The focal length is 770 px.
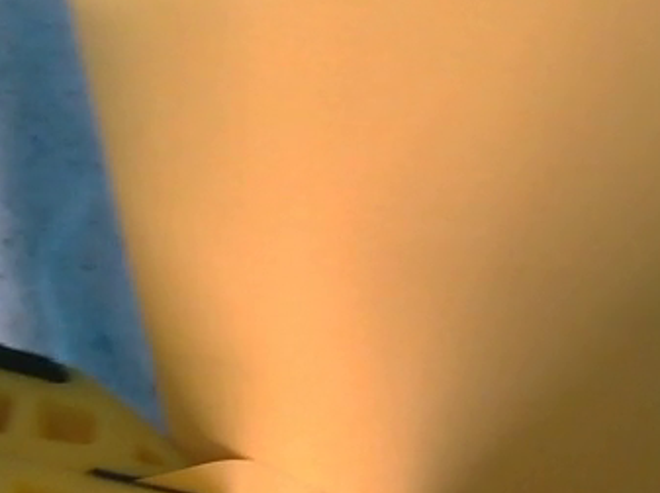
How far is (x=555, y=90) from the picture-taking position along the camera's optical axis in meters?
0.071

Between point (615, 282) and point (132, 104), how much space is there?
0.297 ft

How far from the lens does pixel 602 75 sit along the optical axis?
67mm

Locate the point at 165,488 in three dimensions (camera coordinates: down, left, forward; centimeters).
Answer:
(4.0, 2.7, 12.3)

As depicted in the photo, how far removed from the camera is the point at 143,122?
0.428 feet

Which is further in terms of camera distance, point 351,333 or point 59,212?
point 59,212

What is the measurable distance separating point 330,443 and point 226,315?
28 millimetres

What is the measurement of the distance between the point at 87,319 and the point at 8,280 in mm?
46

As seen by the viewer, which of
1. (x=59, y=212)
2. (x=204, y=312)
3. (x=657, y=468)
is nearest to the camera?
(x=657, y=468)

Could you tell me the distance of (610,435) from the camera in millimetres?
71

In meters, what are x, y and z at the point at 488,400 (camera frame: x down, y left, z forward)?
(0.017, -0.017, 0.082)

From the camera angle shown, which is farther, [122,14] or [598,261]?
[122,14]

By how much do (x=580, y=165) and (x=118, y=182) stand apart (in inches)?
3.66

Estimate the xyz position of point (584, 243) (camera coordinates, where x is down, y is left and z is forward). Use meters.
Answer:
(0.000, -0.024, 0.071)

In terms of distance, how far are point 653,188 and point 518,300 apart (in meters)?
0.018

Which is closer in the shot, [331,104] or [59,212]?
[331,104]

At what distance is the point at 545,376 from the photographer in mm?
76

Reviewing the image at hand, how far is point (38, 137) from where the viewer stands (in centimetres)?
16.6

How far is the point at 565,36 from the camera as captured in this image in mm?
70

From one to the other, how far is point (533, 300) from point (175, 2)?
0.072 metres

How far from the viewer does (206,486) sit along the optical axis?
0.124m

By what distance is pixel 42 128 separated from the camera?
163 millimetres

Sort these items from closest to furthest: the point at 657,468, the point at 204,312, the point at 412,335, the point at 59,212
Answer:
1. the point at 657,468
2. the point at 412,335
3. the point at 204,312
4. the point at 59,212
